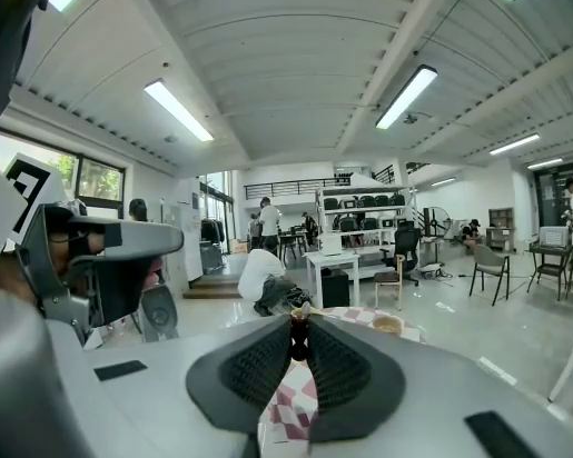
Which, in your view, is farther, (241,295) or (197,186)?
(197,186)

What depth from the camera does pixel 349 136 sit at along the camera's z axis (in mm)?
2599

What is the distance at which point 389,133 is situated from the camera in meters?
2.672

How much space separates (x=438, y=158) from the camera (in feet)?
10.320

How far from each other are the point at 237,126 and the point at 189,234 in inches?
98.42

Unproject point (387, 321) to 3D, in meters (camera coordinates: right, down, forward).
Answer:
(0.403, 0.380, 0.557)

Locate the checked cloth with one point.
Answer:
(292, 397)

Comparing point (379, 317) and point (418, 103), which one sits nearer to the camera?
point (379, 317)

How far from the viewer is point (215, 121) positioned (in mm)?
2247

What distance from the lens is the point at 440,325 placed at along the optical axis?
126.1 cm

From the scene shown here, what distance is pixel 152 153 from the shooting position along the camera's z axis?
2.746 metres

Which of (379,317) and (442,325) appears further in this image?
(442,325)

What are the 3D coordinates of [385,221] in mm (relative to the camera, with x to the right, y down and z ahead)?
(1874, -136, 2863)

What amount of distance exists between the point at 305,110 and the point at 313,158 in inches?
52.14

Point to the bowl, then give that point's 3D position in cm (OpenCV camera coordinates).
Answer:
[388, 322], at (40.4, 38.2, 55.1)

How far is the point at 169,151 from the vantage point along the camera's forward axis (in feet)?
9.361

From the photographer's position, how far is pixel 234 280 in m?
3.407

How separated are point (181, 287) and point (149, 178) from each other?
2.213m

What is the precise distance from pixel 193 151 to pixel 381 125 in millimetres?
3420
